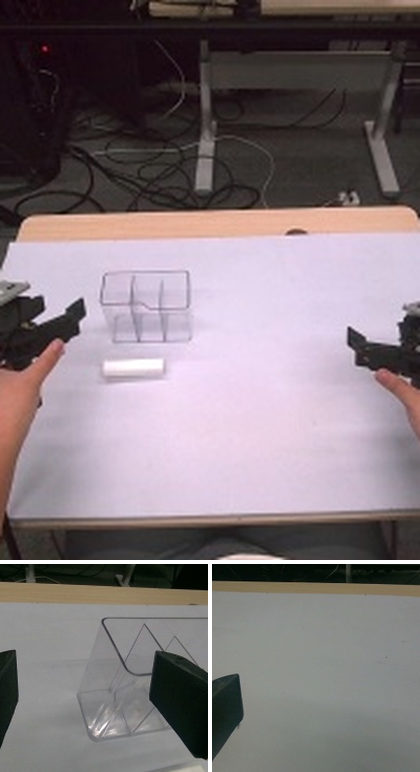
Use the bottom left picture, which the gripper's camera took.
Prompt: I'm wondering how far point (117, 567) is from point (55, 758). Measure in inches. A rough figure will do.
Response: about 84 in

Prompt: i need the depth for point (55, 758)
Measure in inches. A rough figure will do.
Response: about 8 in

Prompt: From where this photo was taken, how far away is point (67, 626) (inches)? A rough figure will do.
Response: about 13 in

